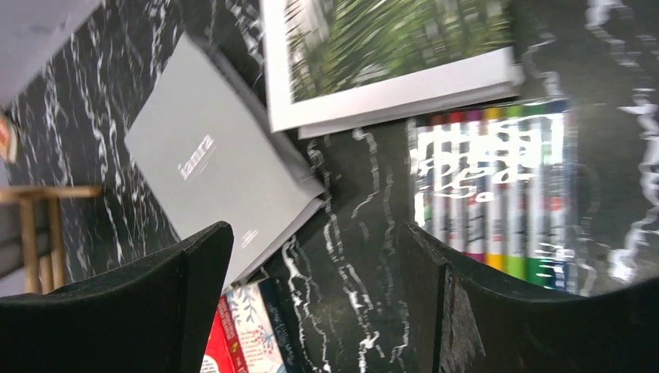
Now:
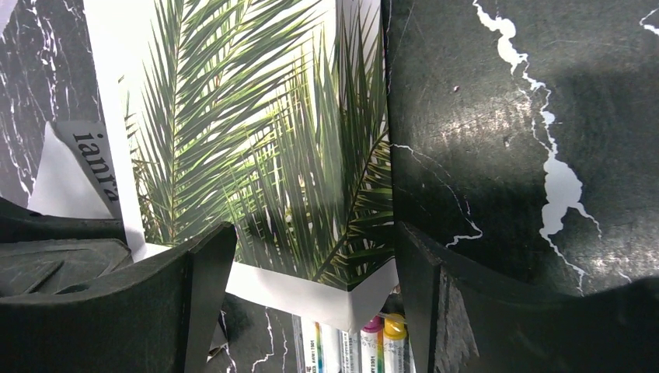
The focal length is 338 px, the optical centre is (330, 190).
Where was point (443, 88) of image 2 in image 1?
out of view
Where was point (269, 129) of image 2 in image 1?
out of view
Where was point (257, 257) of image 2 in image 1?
[401, 65]
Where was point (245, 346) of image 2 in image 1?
[348, 195]
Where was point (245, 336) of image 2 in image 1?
[348, 186]
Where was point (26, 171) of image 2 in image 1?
[103, 118]
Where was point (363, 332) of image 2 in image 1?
[468, 125]
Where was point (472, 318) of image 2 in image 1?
on the gripper
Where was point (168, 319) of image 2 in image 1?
on the gripper
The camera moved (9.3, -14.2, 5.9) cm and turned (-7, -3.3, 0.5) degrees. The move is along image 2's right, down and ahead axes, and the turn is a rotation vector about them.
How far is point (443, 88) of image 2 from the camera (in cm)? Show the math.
In image 1: out of view, so can't triangulate
Depth ~ 13.3 cm
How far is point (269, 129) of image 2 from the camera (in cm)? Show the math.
In image 1: out of view, so can't triangulate
Depth ~ 13.5 cm
